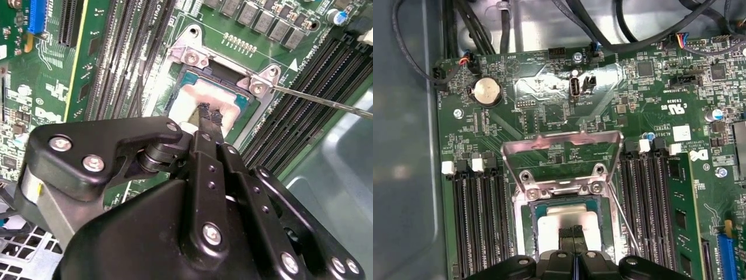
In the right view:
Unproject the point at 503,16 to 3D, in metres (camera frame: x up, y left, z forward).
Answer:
(0.108, 0.047, 0.197)

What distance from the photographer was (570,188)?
16.8 centimetres

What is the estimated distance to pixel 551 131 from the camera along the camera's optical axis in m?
0.174

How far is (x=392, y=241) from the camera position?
0.121 m

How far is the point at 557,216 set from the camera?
0.164 meters

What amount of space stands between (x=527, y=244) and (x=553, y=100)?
0.108 metres

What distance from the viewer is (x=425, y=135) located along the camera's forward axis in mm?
162

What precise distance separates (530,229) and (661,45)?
0.174 m

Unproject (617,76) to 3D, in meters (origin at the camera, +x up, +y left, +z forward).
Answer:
(0.052, -0.046, 0.180)

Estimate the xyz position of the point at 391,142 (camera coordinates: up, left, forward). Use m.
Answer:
(0.000, 0.093, 0.127)

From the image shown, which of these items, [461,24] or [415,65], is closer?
[415,65]

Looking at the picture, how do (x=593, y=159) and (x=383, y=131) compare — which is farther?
(x=593, y=159)

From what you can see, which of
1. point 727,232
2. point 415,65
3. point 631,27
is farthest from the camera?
point 631,27

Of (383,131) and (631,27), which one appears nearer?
(383,131)

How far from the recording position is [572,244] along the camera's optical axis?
12.6cm

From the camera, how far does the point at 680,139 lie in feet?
0.580

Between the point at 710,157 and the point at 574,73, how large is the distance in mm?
122

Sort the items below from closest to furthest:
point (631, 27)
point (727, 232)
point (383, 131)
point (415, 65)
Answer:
point (383, 131), point (415, 65), point (727, 232), point (631, 27)

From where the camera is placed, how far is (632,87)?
7.06 inches

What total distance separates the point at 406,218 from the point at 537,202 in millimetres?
81

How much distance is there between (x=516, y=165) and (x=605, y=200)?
7.1cm

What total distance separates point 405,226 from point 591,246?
0.387ft

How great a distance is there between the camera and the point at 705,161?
17.6cm
